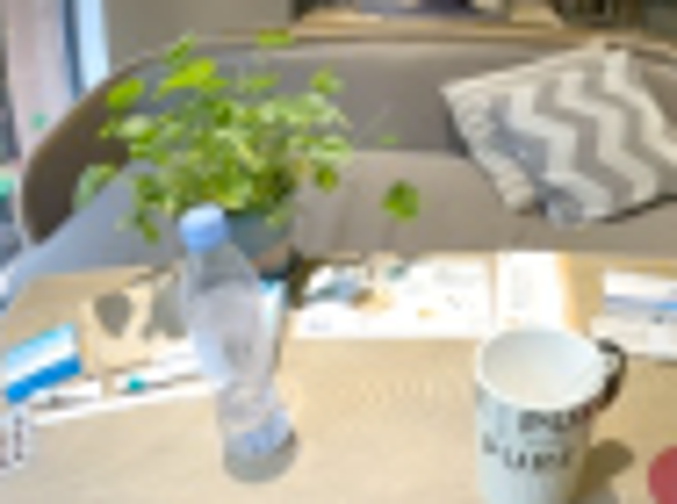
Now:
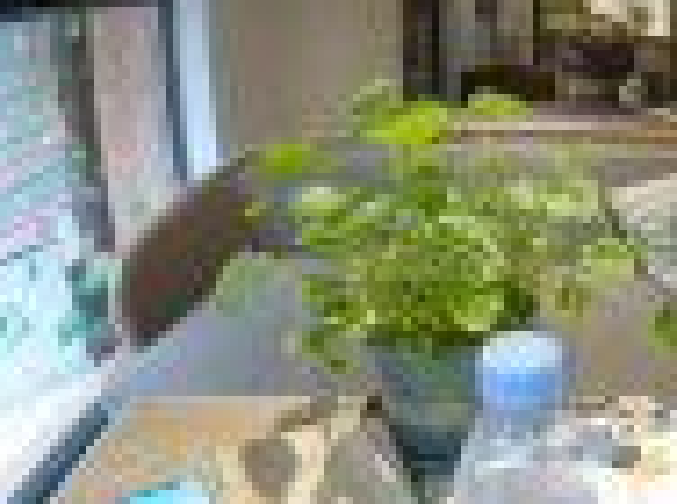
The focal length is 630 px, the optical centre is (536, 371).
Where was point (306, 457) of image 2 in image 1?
[136, 304]
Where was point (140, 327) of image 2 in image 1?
[37, 226]
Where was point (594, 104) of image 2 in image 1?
[441, 7]
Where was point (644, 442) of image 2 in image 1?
[378, 287]
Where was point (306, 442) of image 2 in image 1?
[138, 294]
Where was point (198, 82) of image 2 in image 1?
[92, 2]
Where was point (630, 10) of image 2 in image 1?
out of view
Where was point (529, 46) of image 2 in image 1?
out of view
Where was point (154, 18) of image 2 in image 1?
out of view
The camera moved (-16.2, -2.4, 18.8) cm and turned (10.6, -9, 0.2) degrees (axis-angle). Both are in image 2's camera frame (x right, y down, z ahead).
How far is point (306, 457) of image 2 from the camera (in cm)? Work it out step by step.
Match in image 1: (136, 304)
Lens distortion: too large to triangulate
Depth by eye ≈ 47.8 cm
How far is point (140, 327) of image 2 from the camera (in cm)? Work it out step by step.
Match in image 1: (37, 226)
Lens distortion: too large to triangulate
Depth by eye ≈ 105.3 cm
